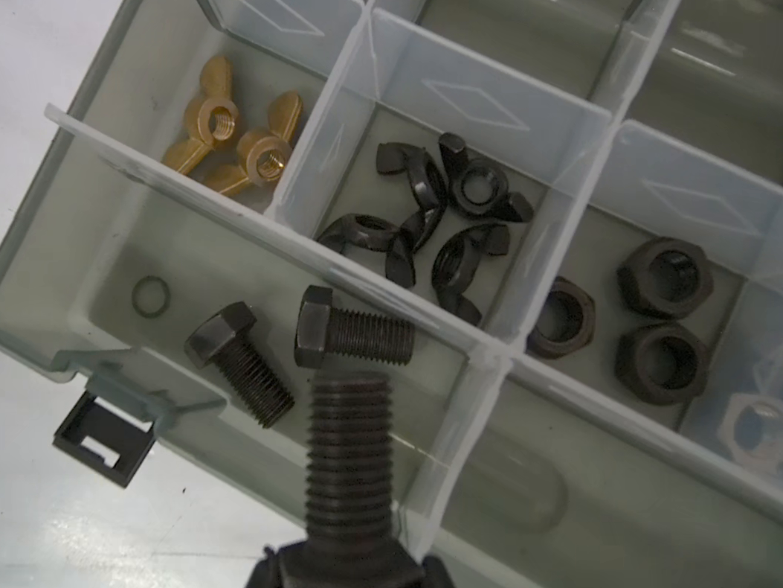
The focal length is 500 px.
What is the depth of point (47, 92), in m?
0.210
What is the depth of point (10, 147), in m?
0.210
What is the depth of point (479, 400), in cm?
13.3
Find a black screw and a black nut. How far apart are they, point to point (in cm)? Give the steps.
Black screw: pixel (221, 345), depth ~ 16.7 cm
Black nut: pixel (667, 277), depth ~ 17.4 cm
Offset across the image ~ 15.5 cm
Depth offset = 17.4 - 16.7 = 0.7 cm
Distance = sqrt(offset across the image**2 + depth offset**2) = sqrt(15.5**2 + 0.7**2) = 15.5 cm
